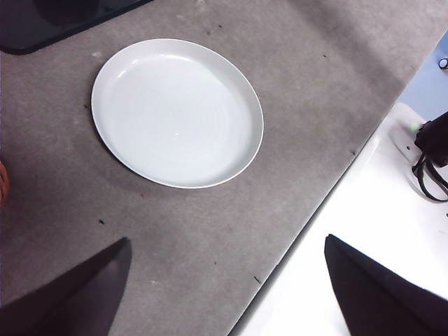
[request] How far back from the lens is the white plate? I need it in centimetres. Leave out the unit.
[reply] 35.6
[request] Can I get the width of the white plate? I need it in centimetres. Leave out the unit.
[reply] 18.7
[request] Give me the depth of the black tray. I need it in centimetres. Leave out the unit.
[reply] 33.5
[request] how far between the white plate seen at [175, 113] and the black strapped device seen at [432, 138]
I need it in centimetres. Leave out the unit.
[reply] 37.6
